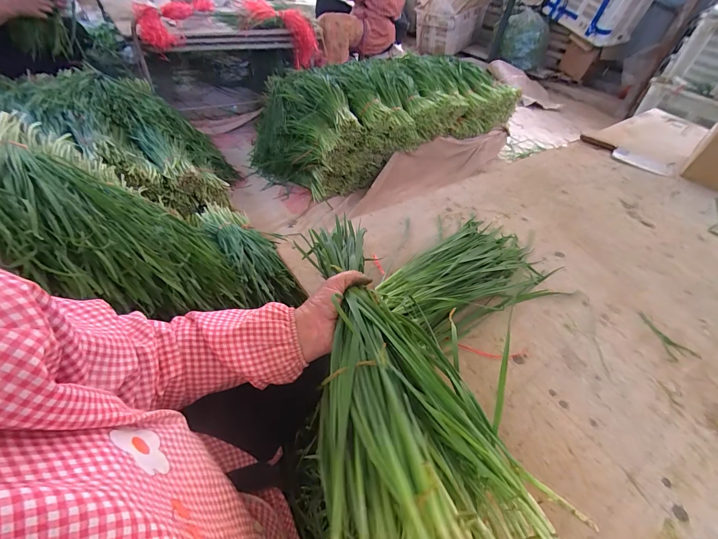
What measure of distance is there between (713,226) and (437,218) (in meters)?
0.721

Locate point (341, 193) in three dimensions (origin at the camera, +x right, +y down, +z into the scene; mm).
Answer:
(-77, -337, 1446)

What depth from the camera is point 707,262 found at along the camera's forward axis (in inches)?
29.31

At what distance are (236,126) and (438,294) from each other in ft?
5.129

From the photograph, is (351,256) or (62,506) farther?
(351,256)

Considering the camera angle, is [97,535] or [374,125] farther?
[374,125]

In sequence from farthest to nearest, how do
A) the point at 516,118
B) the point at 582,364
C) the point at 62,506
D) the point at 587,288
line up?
the point at 516,118, the point at 587,288, the point at 582,364, the point at 62,506

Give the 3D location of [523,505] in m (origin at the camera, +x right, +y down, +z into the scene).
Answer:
(0.132, 0.191, 0.263)

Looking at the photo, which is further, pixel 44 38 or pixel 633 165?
pixel 44 38

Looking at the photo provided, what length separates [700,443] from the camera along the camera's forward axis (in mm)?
458

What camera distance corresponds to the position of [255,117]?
5.420ft

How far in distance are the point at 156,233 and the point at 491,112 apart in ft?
4.774

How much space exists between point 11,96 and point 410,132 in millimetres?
1339

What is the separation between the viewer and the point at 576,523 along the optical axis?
38.5 centimetres

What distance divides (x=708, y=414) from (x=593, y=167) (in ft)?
2.528

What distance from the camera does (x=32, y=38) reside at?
1146mm

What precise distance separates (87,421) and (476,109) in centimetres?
164.5

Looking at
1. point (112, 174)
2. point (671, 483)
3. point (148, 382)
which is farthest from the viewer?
point (112, 174)

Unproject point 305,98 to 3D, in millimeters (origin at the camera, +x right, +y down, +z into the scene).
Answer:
(-219, -694, 1325)

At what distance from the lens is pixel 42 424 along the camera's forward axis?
0.160m

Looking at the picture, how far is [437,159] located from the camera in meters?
1.541

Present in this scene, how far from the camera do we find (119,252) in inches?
23.29

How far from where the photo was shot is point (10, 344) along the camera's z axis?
147mm
